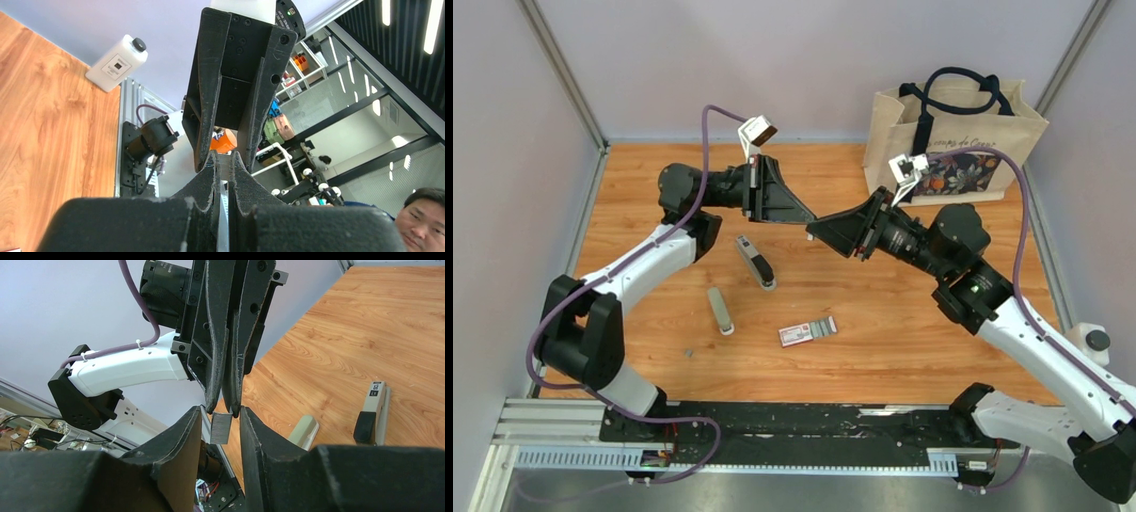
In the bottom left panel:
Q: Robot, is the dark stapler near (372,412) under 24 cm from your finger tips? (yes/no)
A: No
